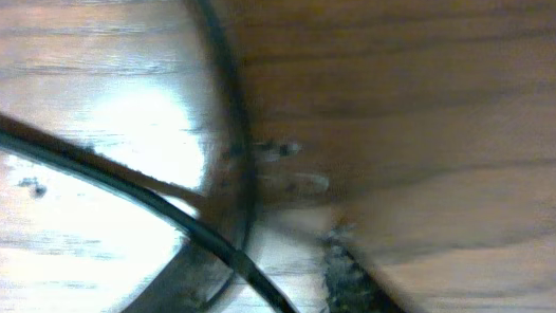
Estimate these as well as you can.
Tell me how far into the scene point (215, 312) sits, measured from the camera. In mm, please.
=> Approximately 109 mm
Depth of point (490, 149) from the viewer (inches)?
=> Approximately 3.2 in
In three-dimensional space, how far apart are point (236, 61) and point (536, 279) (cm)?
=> Approximately 10.4 cm
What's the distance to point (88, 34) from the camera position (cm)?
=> Approximately 6.9 cm
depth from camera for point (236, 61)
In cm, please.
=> Approximately 7.2 cm
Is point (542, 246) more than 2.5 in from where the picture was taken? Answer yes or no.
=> Yes
